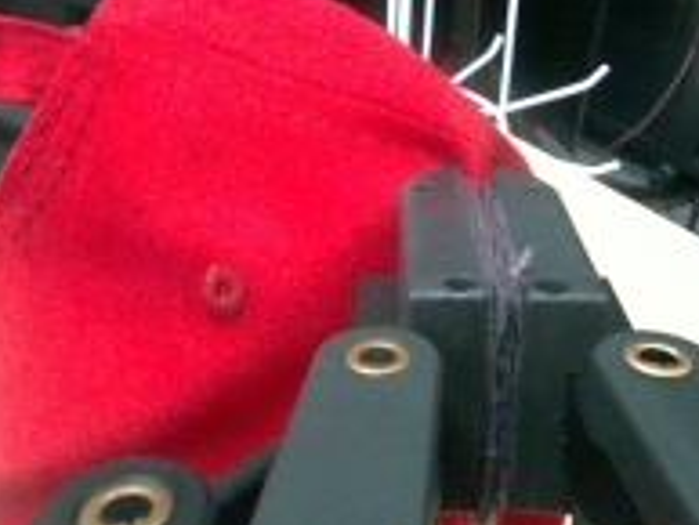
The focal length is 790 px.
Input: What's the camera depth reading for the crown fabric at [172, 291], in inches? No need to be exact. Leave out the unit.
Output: 5
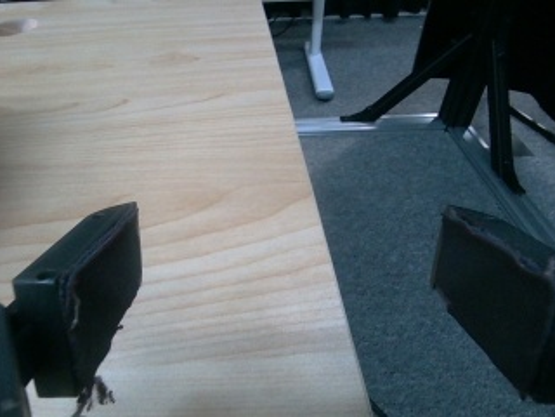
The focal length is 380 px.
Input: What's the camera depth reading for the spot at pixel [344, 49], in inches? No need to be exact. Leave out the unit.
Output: 71
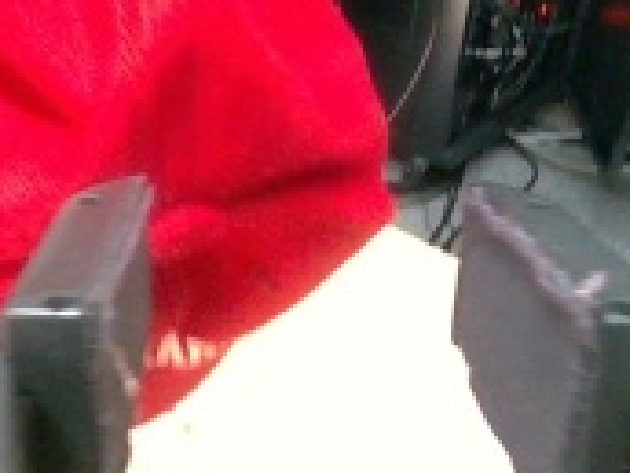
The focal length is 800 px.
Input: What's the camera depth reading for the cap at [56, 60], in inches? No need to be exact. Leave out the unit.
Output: 6
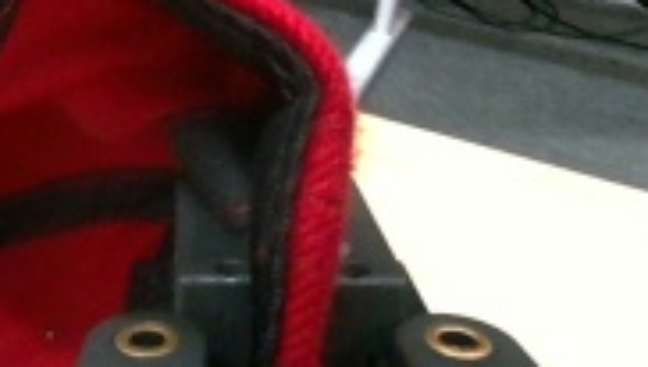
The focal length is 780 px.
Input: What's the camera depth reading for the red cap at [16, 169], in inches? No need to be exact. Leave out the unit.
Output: 6
